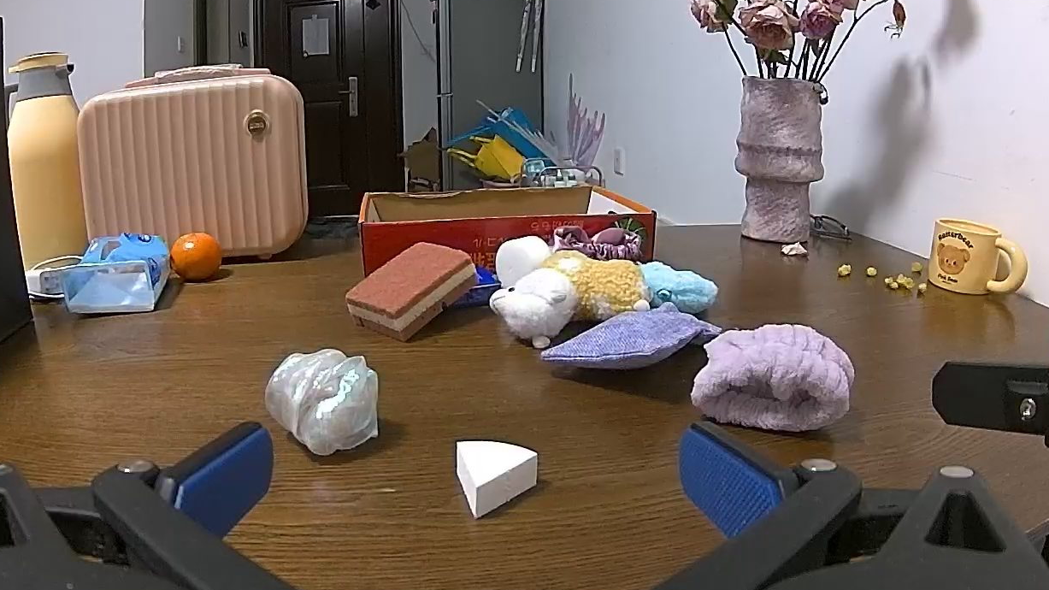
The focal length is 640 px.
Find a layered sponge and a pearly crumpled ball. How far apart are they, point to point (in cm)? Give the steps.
Layered sponge: pixel (409, 291), depth ≈ 53.9 cm
Pearly crumpled ball: pixel (324, 402), depth ≈ 34.9 cm
Offset in the image plane ≈ 6.4 cm
Depth offset = 53.9 - 34.9 = 19.0 cm
Total distance = √(offset in the image plane² + depth offset²) = √(6.4² + 19.0²) = 20.0 cm
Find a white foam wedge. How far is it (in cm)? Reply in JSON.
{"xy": [495, 474], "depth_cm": 30.3}
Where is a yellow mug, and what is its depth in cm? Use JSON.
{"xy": [969, 256], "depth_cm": 59.8}
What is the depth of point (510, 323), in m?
0.518
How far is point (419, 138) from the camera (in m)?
5.144
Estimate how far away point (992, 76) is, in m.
0.617
